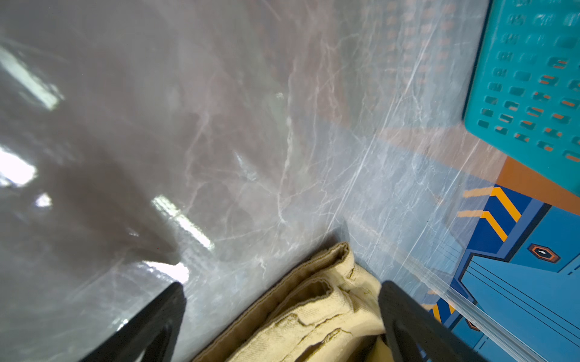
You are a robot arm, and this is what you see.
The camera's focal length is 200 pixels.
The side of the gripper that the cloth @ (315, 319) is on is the right.
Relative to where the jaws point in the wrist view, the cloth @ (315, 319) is 3.2 inches down.
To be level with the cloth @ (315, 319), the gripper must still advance 1.4 inches.
